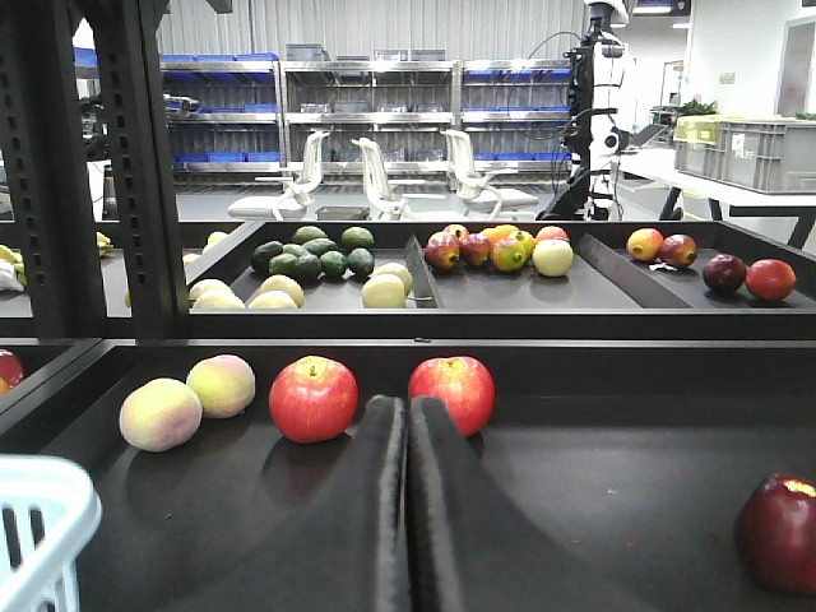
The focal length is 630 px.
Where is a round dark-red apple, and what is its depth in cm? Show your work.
Pixel: (460, 381)
Edges: (422, 362), (491, 412)
Size in pixels = √((491 - 422)² + (412 - 362)²) = 85 px
True size ≈ 9.5 cm
Depth = focal length · true size / size in pixels = 630 · 9.5 / 85 = 70.4 cm
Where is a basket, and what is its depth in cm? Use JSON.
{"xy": [49, 502], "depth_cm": 36.0}
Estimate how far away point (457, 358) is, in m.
0.735
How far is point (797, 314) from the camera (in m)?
0.890
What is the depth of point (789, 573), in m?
0.462
